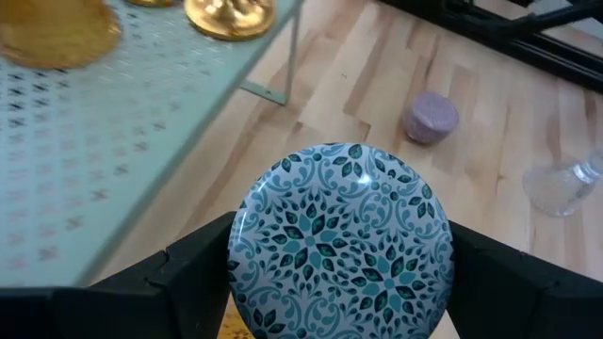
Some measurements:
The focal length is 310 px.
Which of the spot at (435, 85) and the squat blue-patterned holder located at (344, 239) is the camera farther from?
the spot at (435, 85)

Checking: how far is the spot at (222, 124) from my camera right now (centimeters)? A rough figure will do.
36 cm

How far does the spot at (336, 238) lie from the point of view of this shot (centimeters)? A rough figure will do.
8 cm

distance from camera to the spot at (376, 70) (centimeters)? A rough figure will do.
45 cm

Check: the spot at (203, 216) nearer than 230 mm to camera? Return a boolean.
false

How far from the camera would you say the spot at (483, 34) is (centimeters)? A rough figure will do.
52 cm

